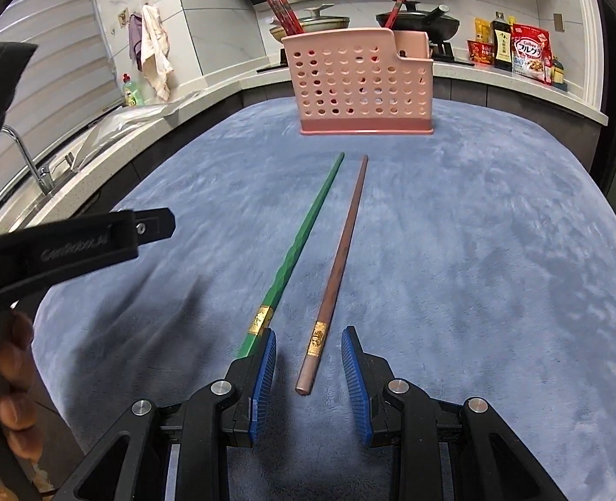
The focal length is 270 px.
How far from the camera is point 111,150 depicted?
1.417 ft

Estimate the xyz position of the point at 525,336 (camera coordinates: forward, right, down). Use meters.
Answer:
(0.113, 0.128, 0.047)

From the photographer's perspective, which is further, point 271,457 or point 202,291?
point 202,291

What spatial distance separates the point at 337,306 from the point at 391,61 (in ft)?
0.961

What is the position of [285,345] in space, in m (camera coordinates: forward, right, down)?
(0.141, -0.013, 0.052)

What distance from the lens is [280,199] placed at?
24.1 cm

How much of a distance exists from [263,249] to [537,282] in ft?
0.668

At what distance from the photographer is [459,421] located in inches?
2.43

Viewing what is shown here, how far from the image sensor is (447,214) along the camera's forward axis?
0.638 feet

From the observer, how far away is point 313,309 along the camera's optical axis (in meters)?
0.155

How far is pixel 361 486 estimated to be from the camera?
8.2 centimetres

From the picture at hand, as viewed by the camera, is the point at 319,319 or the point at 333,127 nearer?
the point at 319,319

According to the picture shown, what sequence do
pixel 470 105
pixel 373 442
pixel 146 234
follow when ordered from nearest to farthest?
pixel 373 442 < pixel 146 234 < pixel 470 105

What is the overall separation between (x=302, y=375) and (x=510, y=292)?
5.48 inches

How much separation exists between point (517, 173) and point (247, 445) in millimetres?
339

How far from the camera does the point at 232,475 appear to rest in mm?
92

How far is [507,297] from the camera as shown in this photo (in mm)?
134

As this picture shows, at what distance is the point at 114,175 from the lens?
42.8cm

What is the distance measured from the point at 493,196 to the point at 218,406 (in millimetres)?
259

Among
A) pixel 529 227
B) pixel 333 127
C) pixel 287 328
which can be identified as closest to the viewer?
pixel 287 328

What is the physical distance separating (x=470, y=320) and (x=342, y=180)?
17.1cm

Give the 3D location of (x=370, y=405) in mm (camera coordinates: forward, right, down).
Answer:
(70, 19, 47)

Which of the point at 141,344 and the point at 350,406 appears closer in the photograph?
the point at 350,406
